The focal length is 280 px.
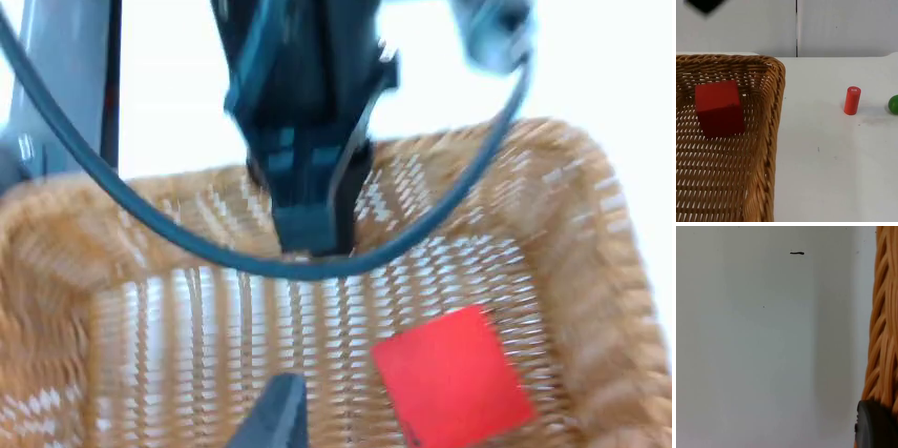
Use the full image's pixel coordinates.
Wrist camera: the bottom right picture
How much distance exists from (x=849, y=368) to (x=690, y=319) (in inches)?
7.30

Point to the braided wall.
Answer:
[895, 327]

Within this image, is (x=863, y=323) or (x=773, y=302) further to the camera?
(x=863, y=323)

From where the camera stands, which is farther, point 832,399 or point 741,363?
point 832,399

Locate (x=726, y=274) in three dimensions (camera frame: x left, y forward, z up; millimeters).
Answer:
(50, 236, 52)

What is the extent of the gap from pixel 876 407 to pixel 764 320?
0.151 metres

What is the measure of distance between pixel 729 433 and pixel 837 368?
13.3cm

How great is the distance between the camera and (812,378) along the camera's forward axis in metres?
0.304

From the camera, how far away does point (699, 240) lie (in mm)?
220

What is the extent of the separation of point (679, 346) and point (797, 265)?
0.127 metres

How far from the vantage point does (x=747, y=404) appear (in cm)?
27.4

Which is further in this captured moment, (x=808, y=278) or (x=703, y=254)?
(x=808, y=278)

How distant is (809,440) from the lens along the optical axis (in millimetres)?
323

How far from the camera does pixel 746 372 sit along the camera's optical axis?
0.872 ft

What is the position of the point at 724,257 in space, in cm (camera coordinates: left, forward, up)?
(5.1, 23.2, 6.5)

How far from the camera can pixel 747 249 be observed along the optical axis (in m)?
0.239

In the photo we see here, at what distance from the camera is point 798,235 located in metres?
0.258

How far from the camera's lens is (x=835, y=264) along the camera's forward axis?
0.284 metres
